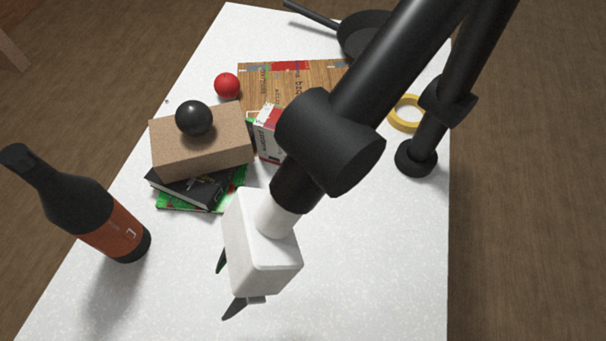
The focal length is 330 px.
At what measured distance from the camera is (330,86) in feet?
2.760

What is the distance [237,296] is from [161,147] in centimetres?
36.9

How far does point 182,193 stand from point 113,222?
144 mm

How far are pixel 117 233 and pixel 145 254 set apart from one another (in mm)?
110

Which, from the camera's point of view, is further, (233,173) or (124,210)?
(233,173)

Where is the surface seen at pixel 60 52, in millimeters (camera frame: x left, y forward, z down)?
(1446, 1960, -704)

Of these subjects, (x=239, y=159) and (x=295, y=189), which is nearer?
(x=295, y=189)

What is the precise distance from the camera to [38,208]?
4.708ft

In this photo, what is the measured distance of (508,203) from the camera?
1.482 m

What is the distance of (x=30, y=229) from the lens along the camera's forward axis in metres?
1.387

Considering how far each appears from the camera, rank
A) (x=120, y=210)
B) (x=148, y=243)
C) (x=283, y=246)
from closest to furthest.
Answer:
(x=283, y=246)
(x=120, y=210)
(x=148, y=243)

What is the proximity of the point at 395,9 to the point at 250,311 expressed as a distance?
503 mm

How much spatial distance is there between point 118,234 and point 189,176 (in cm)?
16.4

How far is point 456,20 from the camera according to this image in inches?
9.99

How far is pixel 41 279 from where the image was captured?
1.281m

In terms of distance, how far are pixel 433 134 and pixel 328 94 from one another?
392mm

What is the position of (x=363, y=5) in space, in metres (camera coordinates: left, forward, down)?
(-0.415, 2.250, -1.128)

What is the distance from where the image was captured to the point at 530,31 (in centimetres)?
213.2

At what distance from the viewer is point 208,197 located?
62.1 centimetres

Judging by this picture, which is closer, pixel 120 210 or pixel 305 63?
pixel 120 210

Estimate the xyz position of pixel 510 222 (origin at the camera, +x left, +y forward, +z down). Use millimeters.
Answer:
(-909, 1436, 226)

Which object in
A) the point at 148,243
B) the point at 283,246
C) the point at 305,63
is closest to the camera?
the point at 283,246

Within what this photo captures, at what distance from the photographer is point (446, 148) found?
0.746 m
